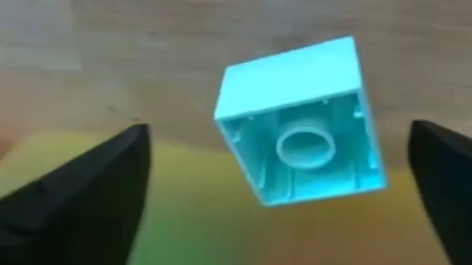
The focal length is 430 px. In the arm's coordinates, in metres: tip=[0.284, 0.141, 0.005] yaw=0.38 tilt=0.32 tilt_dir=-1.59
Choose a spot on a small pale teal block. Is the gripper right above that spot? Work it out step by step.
Small pale teal block: at (299, 135)
Spot straight below the gripper: (291, 148)
Offset right in the image ~ 0.002 m
Offset up in the image ~ 0.010 m
Image right, in the arm's axes = (cos(yaw), sin(yaw)) = (cos(0.38), sin(0.38)) = (0.929, 0.371)
Image up, in the arm's axes = (-sin(yaw), cos(yaw)) = (-0.371, 0.929)
Move = offset right * image right + offset up * image up = 0.002 * (0.929, 0.371) + 0.010 * (-0.371, 0.929) = (-0.002, 0.010) m
Goal = tip + move = (0.284, 0.141) + (-0.002, 0.010) = (0.282, 0.151) m
Distance to move = sqrt((-0.002)**2 + 0.010**2) = 0.010 m
Lined up (within 0.02 m)? 0.010 < 0.02, so yes
